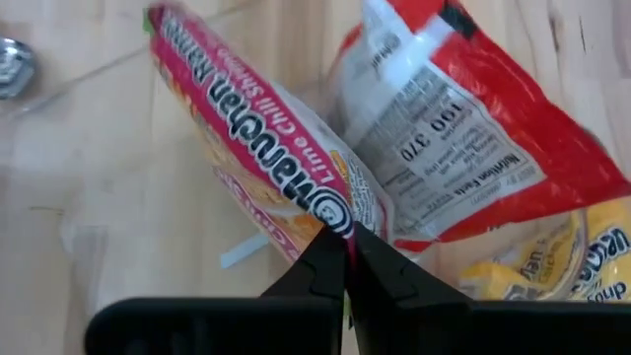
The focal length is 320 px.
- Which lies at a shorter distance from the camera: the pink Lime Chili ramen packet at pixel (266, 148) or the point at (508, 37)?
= pink Lime Chili ramen packet at pixel (266, 148)
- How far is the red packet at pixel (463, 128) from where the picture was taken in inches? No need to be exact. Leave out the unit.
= 4
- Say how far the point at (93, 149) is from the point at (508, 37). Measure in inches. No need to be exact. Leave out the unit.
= 12
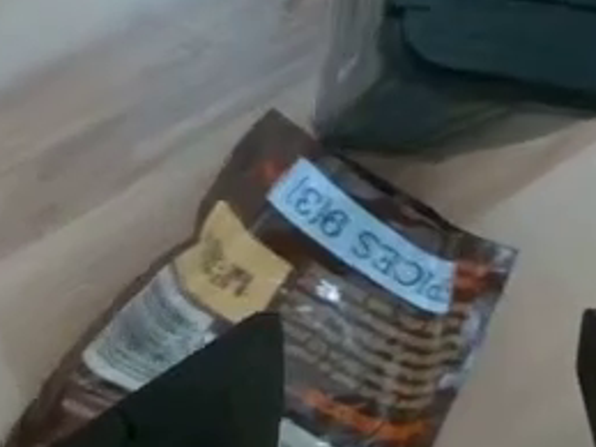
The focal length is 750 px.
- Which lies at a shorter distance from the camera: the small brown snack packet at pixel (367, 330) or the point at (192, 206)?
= small brown snack packet at pixel (367, 330)
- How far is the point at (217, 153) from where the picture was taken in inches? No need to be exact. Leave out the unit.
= 6
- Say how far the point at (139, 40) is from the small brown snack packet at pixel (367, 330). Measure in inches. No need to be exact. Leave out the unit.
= 3
